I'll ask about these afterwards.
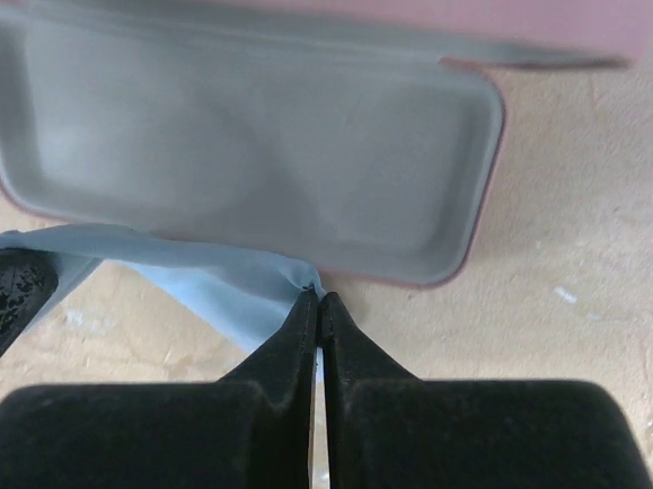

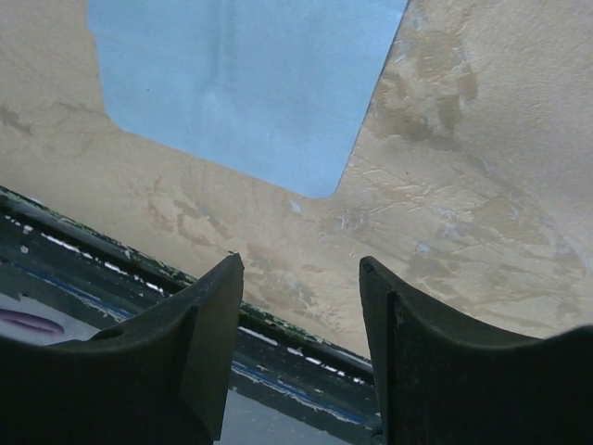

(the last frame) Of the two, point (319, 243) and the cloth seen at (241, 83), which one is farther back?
point (319, 243)
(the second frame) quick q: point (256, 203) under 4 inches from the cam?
no
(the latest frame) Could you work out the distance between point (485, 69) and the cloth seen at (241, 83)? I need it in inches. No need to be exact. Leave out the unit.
4
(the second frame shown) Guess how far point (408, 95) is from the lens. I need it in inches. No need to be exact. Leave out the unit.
6
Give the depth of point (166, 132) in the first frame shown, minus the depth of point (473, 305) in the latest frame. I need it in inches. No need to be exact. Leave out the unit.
-3
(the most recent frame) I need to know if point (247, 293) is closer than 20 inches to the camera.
yes
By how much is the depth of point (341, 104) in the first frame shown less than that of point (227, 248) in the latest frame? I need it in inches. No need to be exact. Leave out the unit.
4
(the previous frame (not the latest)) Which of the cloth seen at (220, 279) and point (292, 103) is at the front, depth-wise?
point (292, 103)
